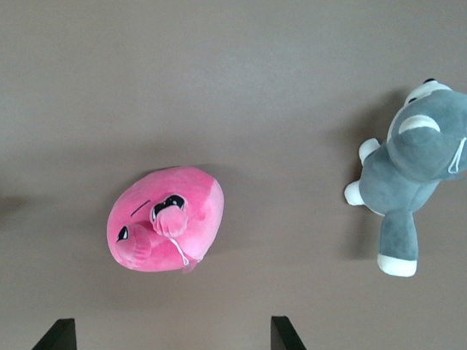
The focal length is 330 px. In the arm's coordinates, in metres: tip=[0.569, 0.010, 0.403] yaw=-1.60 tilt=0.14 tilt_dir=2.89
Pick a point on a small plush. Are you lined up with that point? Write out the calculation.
Small plush: pixel (422, 154)
Going straight down, the gripper lands at: (192, 193)
Offset right in the image ≈ 0.287 m
Offset up in the image ≈ 0.052 m
Image right, in the arm's axes = (cos(yaw), sin(yaw)) = (cos(-1.60), sin(-1.60)) = (-0.029, -1.000)
Image up, in the arm's axes = (-sin(yaw), cos(yaw)) = (1.000, -0.029)
Move = offset right · image right + offset up · image up = 0.287 · (-0.029, -1.000) + 0.052 · (1.000, -0.029) = (0.044, -0.289) m
Goal = tip + move = (0.569, 0.010) + (0.044, -0.289) = (0.613, -0.279) m
Distance to move = √(0.044² + (-0.289)²) = 0.292 m
Lined up (within 0.02 m)? 0.292 ≥ 0.02, so no
